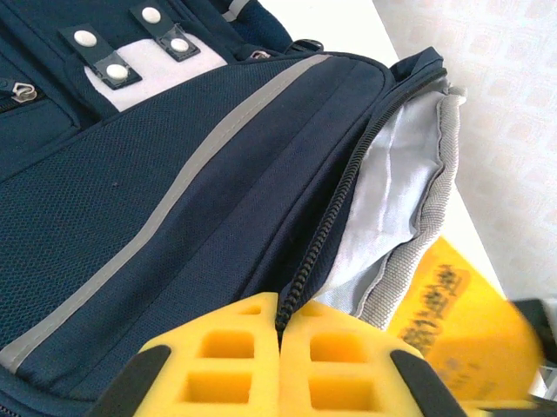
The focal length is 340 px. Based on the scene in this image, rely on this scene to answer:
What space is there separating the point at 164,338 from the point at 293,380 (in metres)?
0.03

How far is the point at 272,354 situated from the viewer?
0.06m

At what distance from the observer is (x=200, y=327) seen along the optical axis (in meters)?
0.07

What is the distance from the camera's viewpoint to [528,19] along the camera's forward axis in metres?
0.44

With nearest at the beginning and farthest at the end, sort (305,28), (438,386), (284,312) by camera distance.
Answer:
(438,386)
(284,312)
(305,28)

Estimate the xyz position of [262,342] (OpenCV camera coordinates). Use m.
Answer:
(-0.003, 0.026, 0.066)

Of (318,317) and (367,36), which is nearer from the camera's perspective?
(318,317)

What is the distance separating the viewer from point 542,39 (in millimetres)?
440

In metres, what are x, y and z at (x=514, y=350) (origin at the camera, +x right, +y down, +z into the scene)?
(0.121, 0.072, 0.171)

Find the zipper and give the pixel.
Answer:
[326,226]

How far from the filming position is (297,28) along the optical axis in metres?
0.47

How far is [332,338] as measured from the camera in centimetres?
7.0

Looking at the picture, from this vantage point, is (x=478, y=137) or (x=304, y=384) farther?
(x=478, y=137)

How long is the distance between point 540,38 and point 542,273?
1.293 ft

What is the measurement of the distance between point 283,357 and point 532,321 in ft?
0.57

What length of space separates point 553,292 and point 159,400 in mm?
757

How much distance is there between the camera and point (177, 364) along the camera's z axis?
2.32 inches

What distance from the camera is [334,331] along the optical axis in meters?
0.07
